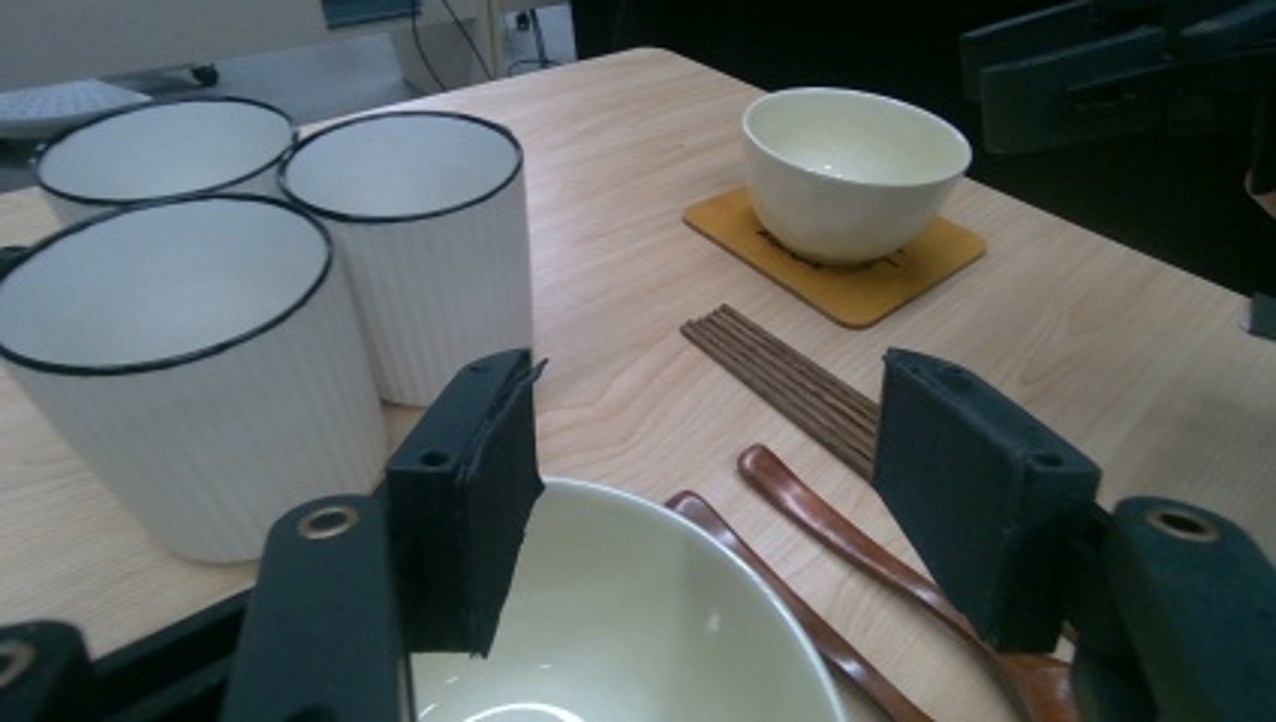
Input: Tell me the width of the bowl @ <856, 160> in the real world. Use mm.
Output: approx. 104 millimetres
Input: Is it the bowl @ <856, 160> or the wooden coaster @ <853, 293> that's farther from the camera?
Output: the bowl
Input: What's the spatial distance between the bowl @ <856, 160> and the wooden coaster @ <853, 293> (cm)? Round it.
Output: approx. 10 centimetres
